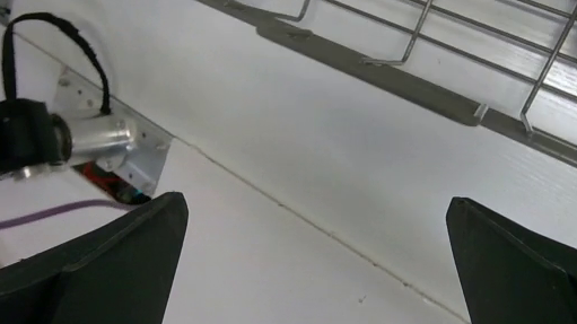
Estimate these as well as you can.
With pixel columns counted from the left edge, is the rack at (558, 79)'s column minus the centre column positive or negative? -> positive
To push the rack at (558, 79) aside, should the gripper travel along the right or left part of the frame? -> right
